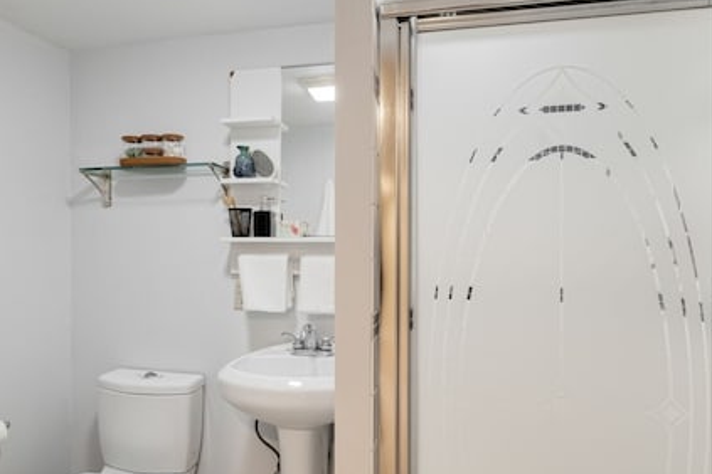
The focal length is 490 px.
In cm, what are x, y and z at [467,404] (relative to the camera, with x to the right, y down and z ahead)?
(26, 40, 115)

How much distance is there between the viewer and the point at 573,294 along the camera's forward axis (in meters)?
1.12

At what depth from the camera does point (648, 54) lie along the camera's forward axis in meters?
1.12

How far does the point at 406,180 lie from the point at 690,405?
81cm

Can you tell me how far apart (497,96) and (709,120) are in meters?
0.46

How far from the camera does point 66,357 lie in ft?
7.20

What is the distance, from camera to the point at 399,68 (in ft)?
3.96

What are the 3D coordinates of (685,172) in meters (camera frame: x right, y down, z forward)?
(0.73, -0.14, 1.10)

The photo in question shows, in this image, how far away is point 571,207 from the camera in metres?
1.13

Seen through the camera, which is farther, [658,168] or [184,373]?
[184,373]

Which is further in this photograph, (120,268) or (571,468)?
(120,268)

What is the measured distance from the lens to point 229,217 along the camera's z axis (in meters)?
2.04

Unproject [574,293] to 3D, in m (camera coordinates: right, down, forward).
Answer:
(0.50, 0.13, 1.11)

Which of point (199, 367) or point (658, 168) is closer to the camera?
point (658, 168)

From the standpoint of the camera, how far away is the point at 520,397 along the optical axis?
113 cm

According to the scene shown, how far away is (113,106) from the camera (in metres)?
2.21

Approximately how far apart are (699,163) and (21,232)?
234cm

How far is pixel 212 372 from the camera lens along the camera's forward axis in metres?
2.06

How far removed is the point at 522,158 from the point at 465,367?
0.51m

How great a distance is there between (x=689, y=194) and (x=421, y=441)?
0.83 m

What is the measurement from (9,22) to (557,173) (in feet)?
7.14
